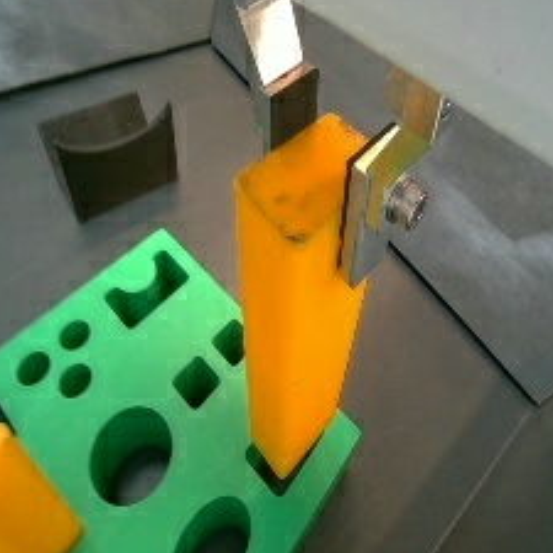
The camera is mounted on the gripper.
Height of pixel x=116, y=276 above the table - 5 cm
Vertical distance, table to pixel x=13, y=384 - 5 cm
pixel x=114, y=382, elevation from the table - 5 cm
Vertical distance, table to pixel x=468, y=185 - 7 cm
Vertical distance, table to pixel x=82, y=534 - 5 cm
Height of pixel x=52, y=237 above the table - 0 cm
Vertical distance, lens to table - 31 cm
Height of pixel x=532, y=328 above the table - 3 cm
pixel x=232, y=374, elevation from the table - 5 cm
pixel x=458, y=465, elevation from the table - 0 cm
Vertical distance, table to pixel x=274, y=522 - 5 cm
